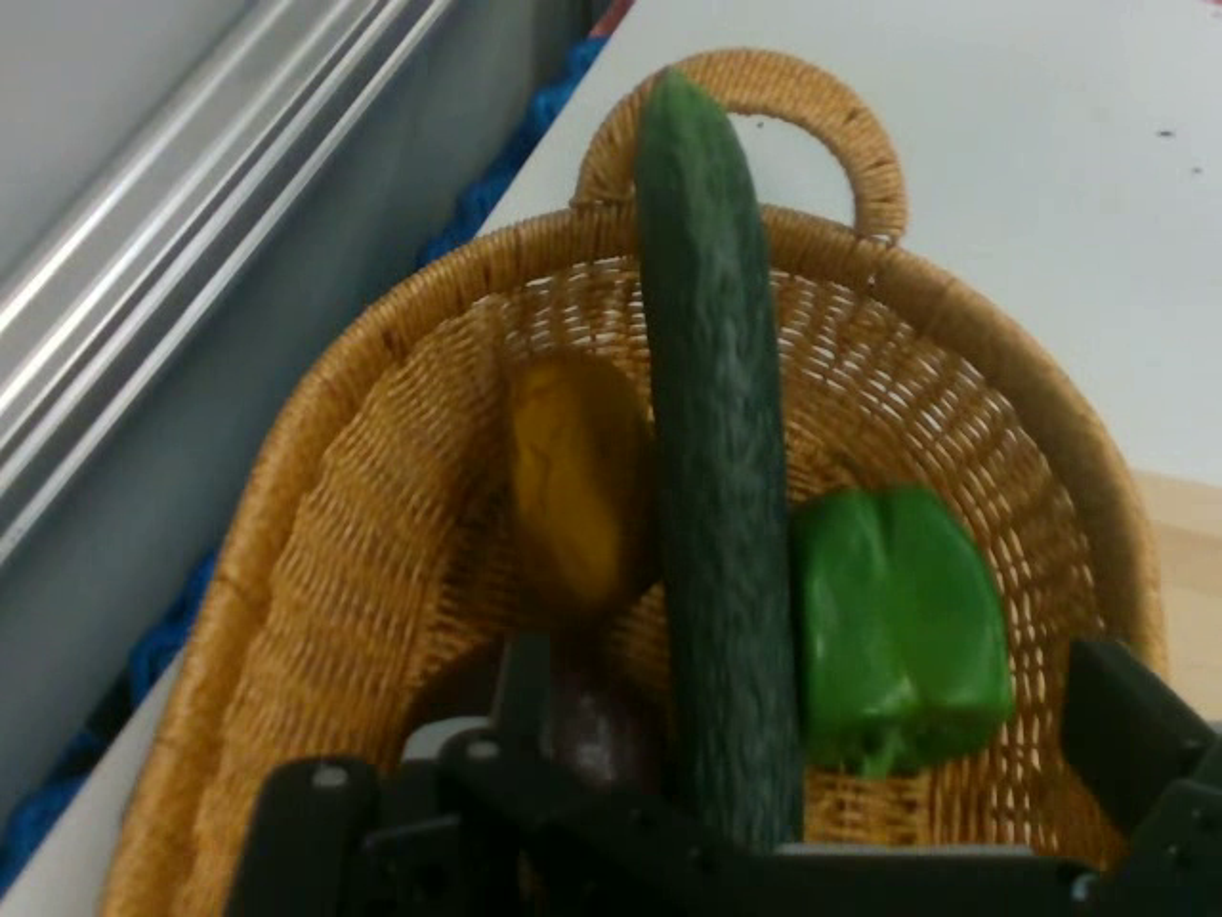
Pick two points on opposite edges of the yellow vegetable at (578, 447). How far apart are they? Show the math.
True size ≈ 9.3 cm
Endpoints: (573, 347), (587, 624)
Size in the image = √((587 − 573)² + (624 − 347)²) = 277 px
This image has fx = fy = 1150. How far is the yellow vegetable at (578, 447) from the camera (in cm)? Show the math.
Distance from the camera = focal length × true size / size in the image = 1150 × 9.3 / 277 = 38.6 cm
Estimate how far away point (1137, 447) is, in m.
0.44
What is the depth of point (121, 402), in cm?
52.7
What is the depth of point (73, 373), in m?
0.49
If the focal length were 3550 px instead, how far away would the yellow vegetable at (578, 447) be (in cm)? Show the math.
Distance from the camera = focal length × true size / size in the image = 3550 × 9.3 / 277 = 119.2 cm
